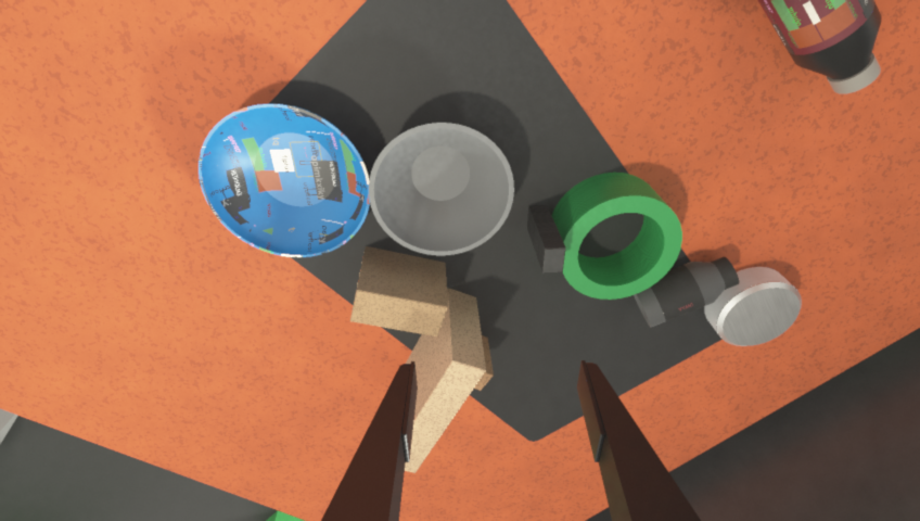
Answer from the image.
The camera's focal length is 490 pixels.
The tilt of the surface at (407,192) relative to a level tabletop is 48°.
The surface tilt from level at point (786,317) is 0°.
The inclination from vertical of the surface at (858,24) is 82°.
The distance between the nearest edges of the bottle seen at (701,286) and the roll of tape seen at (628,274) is 20 mm.
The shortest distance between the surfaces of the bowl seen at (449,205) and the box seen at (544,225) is 30 mm.
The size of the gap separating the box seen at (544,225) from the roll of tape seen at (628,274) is 4 mm.
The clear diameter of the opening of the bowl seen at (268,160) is 128 mm.
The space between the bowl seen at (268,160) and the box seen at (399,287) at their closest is 27 mm.
